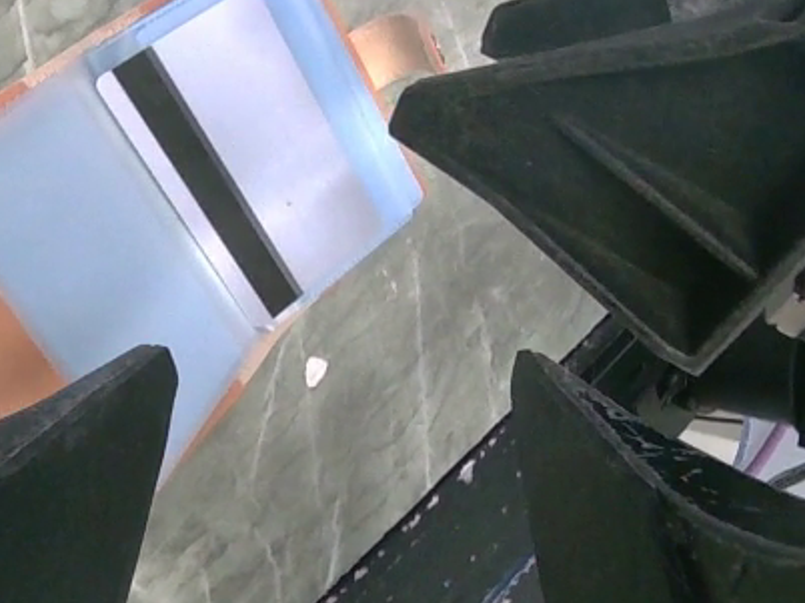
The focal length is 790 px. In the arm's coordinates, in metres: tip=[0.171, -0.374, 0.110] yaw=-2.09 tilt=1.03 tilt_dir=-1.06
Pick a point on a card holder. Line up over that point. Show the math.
Card holder: pixel (179, 181)
Where the gripper would land: (172, 332)
Error right in the picture ≈ 0.001 m
Error up in the picture ≈ 0.042 m
Picture right, in the arm's axes = (cos(yaw), sin(yaw)) = (cos(-2.09), sin(-2.09)) = (-0.496, -0.868)
Picture up, in the arm's axes = (-sin(yaw), cos(yaw)) = (0.868, -0.496)
Move = error right × picture right + error up × picture up = 0.001 × (-0.496, -0.868) + 0.042 × (0.868, -0.496) = (0.036, -0.022) m
Target = tip + move = (0.171, -0.374) + (0.036, -0.022) = (0.207, -0.396) m
Distance to move = √(0.036² + (-0.022)²) = 0.042 m
Lined up to begin with (within 0.02 m)? 0.042 ≥ 0.02, so no
